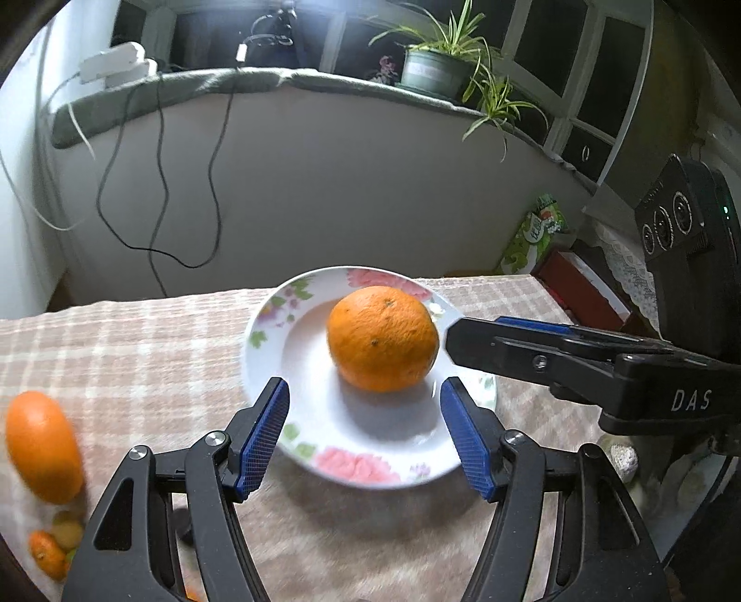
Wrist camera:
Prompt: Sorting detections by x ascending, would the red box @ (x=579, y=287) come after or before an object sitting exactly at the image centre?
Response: after

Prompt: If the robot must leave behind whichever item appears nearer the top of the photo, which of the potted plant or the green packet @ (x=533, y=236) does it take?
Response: the green packet

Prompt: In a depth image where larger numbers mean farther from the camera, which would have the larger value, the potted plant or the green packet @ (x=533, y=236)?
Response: the green packet

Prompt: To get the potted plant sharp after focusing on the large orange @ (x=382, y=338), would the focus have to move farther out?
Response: yes

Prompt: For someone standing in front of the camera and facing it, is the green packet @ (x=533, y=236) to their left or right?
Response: left

